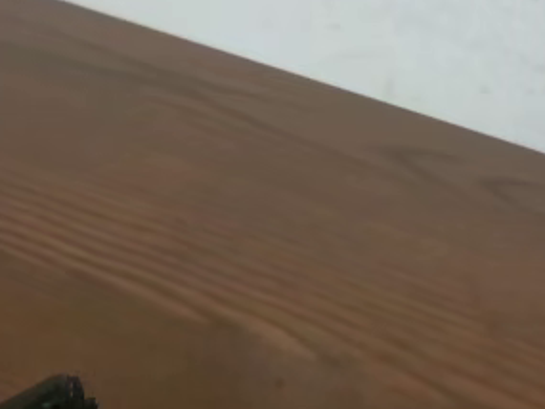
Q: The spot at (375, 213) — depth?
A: 44.4 centimeters
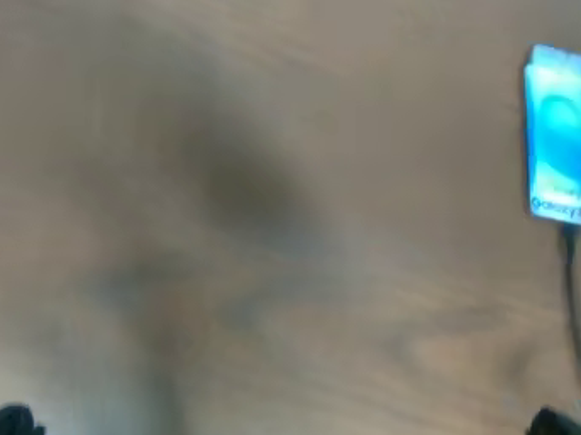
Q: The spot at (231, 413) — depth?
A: 34.9 centimeters
